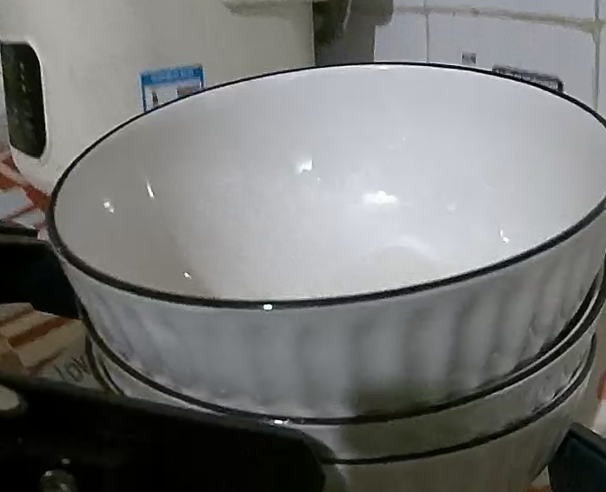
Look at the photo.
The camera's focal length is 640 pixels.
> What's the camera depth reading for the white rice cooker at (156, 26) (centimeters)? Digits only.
41.2
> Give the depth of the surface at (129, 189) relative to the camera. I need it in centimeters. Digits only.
14.9
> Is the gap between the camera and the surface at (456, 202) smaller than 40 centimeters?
yes
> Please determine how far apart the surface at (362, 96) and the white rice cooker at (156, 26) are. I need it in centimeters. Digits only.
28.9
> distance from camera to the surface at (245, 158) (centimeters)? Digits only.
17.1
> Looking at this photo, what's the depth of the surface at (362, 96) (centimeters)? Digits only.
17.0
